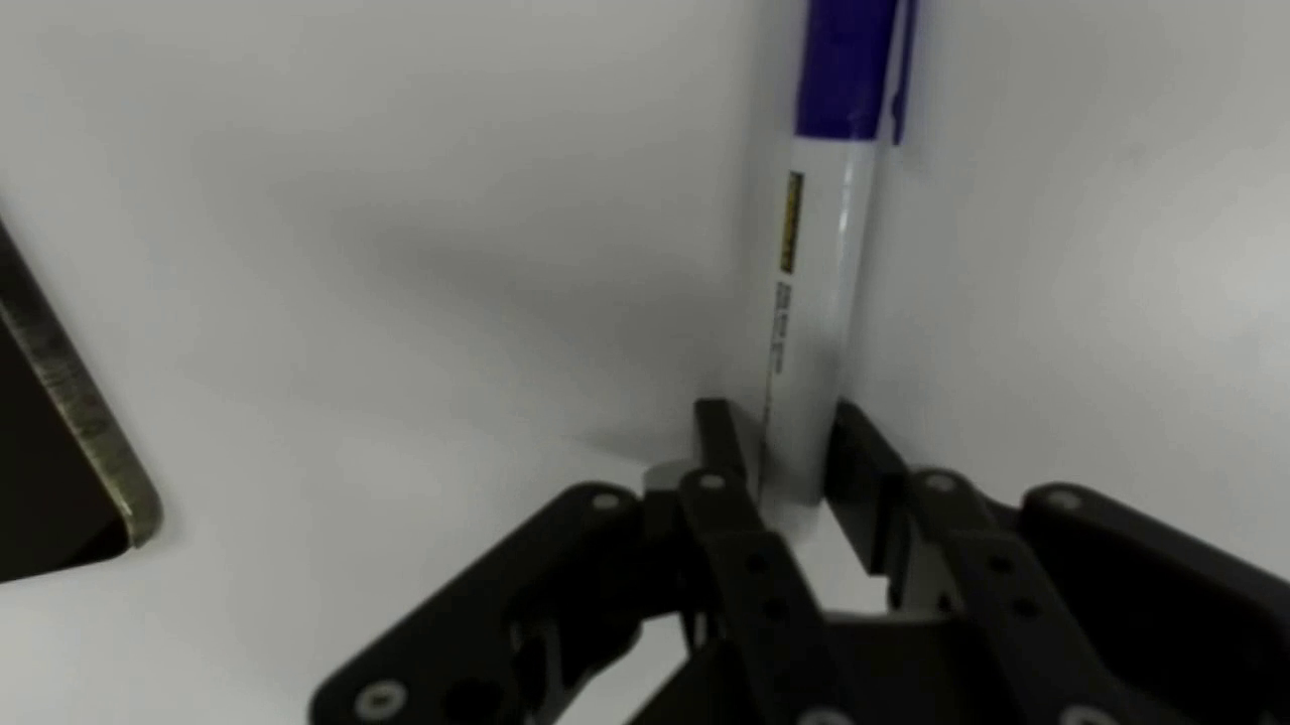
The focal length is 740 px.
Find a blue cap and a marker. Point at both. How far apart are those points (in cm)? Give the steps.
Blue cap: pixel (826, 89), depth: about 13.3 cm
Marker: pixel (794, 426), depth: about 16.0 cm
Difference across the image: about 6.3 cm
Depth difference = 16.0 - 13.3 = 2.7 cm
Total distance = sqrt(difference across the image^2 + depth difference^2) = sqrt(6.3^2 + 2.7^2) = 6.9 cm
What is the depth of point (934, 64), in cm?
14.2
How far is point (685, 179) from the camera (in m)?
0.151
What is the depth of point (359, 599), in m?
0.191
